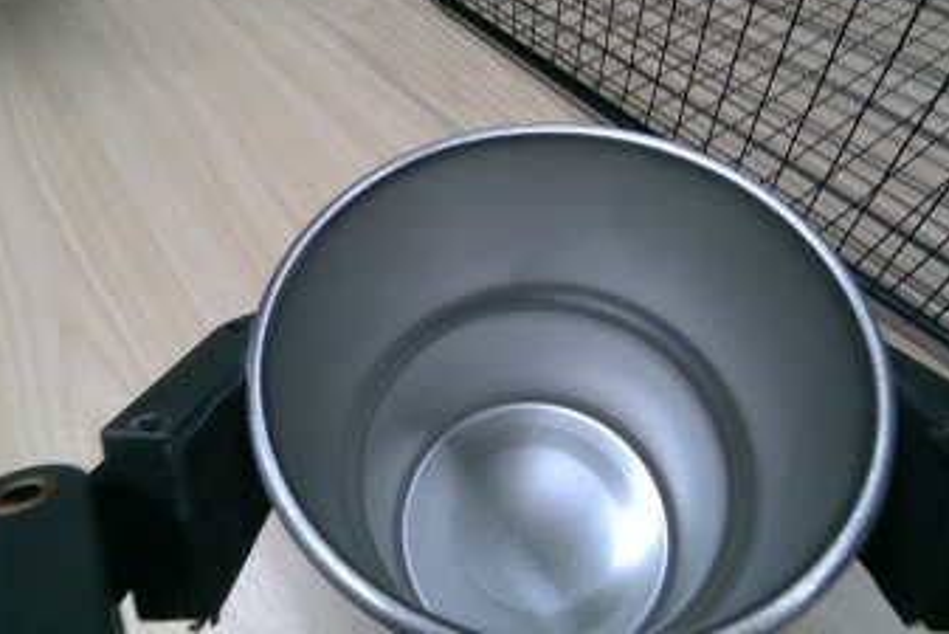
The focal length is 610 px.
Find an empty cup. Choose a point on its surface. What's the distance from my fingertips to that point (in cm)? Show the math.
Where the fingertips would meet: pixel (523, 331), depth ≈ 11.2 cm
Empty cup: pixel (570, 424), depth ≈ 12.0 cm
Forward = object depth − fingertip depth = 12.0 − 11.2 = 0.8 cm
Right of the fingertips ≈ 1.0 cm
Down from the fingertips ≈ 1.9 cm
Total distance = √(forward² + right² + down²) = √(0.8² + 1.0² + 1.9²) = 2.3 cm
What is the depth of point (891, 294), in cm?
17.8
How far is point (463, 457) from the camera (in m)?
0.117
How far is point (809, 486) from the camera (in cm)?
7.0
